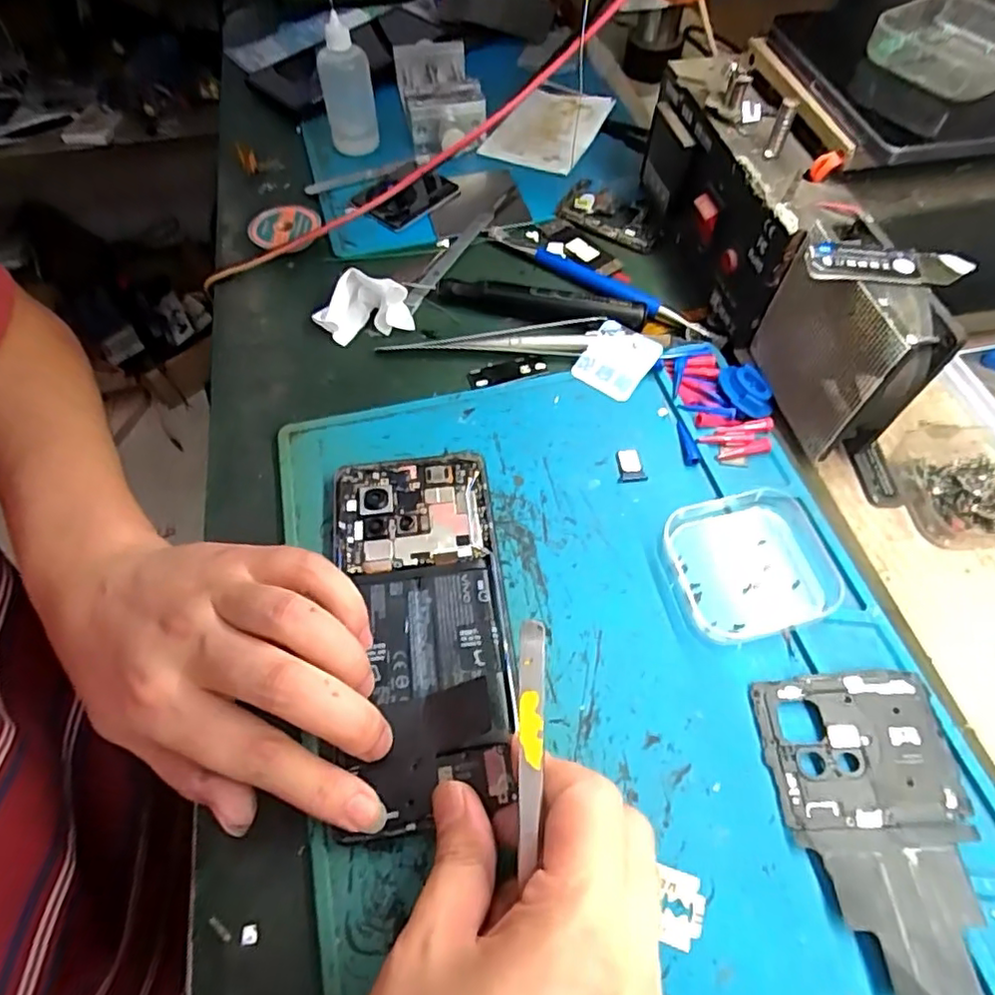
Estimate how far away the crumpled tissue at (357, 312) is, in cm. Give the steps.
Edge pixels: (311, 316), (412, 316)
Actual size across the line of sight ≈ 6.0 cm
Apparent size = 412 - 311 = 101 px
Focal length ≈ 620 px
Depth = focal length * actual size / apparent size = 620 * 6.0 / 101 = 36.8 cm
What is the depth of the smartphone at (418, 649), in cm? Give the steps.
Edge pixels: (405, 459), (415, 833)
Actual size across the line of sight ≈ 16.0 cm
Apparent size = sqrt((415 - 405)^2 + (833 - 459)^2) = 374 px
Depth = focal length * actual size / apparent size = 620 * 16.0 / 374 = 26.5 cm
